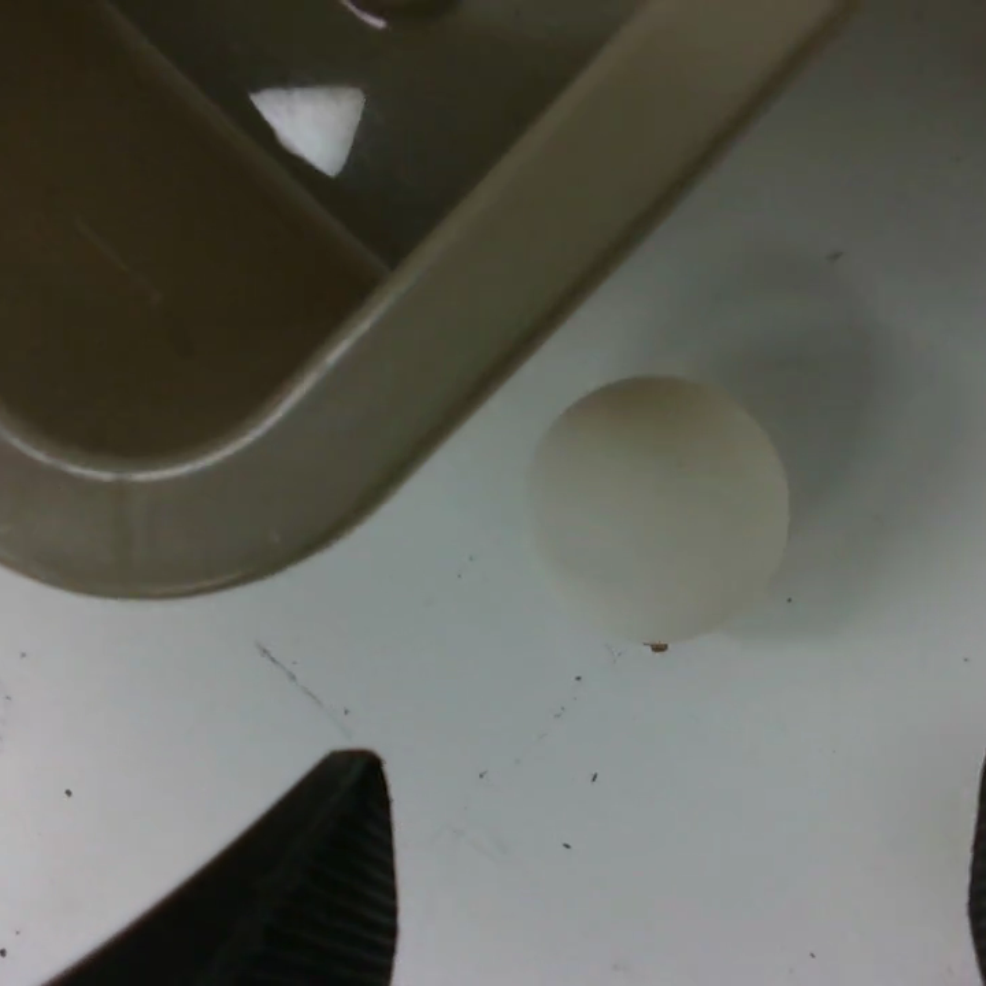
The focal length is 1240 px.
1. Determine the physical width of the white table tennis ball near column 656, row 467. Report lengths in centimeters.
Around 3.6 centimeters.
